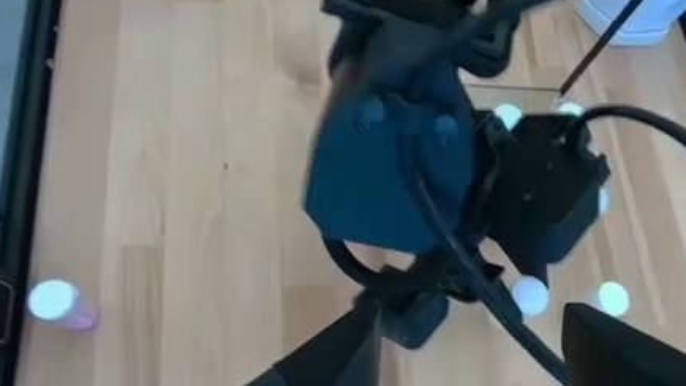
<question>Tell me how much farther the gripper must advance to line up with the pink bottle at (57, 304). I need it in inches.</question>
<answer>8.1</answer>
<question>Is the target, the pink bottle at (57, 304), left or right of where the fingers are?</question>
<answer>left</answer>
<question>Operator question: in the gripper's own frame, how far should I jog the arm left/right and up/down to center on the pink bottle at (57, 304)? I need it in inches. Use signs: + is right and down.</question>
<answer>-10.0, 4.1</answer>
